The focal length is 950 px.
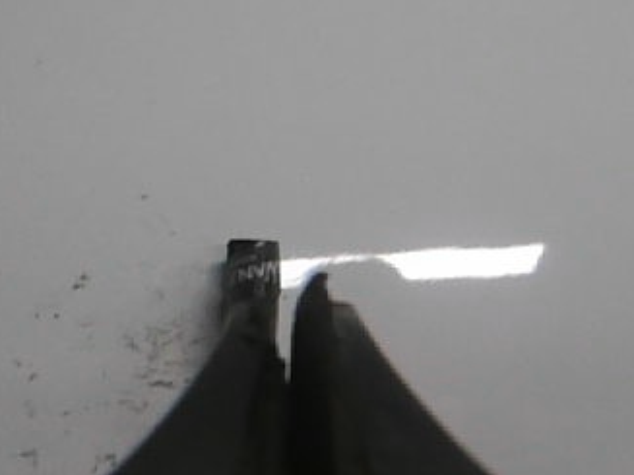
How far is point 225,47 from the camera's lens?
39.0 cm

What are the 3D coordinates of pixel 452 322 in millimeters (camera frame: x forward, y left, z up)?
(395, -56, -35)

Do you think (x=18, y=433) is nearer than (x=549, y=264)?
Yes

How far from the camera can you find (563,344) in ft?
1.316

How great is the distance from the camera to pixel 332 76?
0.395m

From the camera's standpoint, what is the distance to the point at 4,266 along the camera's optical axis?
14.67 inches

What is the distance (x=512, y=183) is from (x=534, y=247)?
28 millimetres

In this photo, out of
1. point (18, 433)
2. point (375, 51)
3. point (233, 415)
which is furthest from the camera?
point (375, 51)

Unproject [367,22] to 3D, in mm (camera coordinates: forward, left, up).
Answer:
(399, -22, 91)

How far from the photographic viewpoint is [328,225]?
39.1cm

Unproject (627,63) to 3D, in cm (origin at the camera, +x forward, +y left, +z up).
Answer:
(41.2, -13.5, 7.6)

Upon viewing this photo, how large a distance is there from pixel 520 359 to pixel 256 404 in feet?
1.023

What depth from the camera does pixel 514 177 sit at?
403 millimetres

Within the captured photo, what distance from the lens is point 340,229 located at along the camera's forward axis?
392mm

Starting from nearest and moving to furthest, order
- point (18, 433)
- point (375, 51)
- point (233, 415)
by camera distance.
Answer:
1. point (233, 415)
2. point (18, 433)
3. point (375, 51)

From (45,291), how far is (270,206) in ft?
0.310

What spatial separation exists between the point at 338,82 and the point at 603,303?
0.144 meters

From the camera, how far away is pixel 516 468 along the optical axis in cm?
39.5

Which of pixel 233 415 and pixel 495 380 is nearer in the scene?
pixel 233 415

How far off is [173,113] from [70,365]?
10.7cm

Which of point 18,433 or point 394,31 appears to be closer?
point 18,433

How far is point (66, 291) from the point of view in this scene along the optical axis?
375 millimetres

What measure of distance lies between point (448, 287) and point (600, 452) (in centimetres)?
9.0
